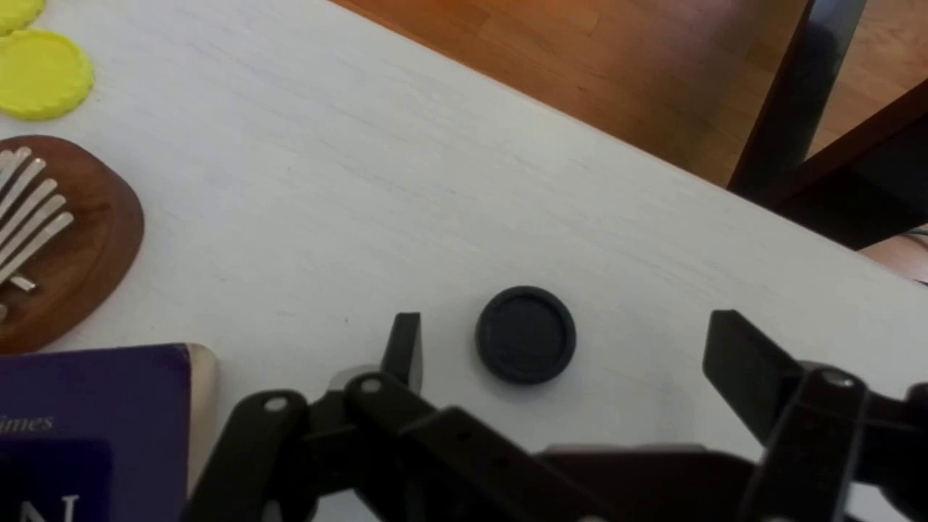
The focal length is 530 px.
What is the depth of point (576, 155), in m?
0.19
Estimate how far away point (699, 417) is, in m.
0.17
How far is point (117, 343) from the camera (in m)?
0.16
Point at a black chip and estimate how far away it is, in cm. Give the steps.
Position in the image: (527, 334)
Endpoints: (475, 335), (576, 335)
Span in the image = 576 - 475 = 101 px
True span: about 3.2 cm
Distance from the camera = focal length * true span / span in the image = 530 * 3.2 / 101 = 16.8 cm
